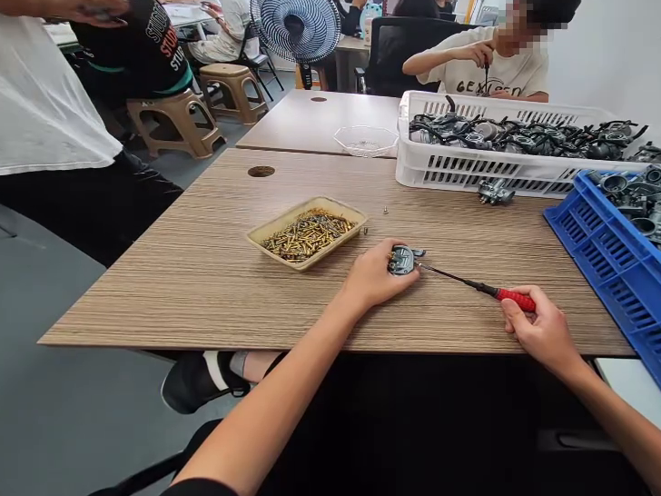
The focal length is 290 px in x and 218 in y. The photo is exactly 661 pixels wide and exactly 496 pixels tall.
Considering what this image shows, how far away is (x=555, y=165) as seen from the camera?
500mm

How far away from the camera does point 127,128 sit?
6.989 ft

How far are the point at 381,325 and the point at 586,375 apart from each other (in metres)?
0.25

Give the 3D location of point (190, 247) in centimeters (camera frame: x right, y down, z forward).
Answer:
(-22.4, -0.4, 54.6)

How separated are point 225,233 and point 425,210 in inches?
15.95

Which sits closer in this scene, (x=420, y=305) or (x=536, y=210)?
(x=420, y=305)

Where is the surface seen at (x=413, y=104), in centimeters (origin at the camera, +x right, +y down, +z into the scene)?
(23.3, -54.2, 75.3)

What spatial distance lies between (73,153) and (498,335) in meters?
0.99

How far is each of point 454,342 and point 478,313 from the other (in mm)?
68

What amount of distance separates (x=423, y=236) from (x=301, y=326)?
11.77 inches

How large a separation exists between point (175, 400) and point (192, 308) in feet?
0.66

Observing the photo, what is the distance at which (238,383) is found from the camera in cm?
53.1

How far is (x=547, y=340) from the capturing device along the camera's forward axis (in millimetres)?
318

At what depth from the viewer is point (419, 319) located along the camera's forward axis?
0.41 m

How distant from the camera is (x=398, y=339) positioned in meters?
0.39

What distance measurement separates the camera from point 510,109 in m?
0.74

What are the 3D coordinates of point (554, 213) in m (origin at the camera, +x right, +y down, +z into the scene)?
(0.458, -0.091, 0.506)

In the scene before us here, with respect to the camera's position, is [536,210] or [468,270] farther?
[536,210]

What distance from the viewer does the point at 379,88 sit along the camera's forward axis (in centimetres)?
156.7

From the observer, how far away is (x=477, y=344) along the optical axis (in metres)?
0.38
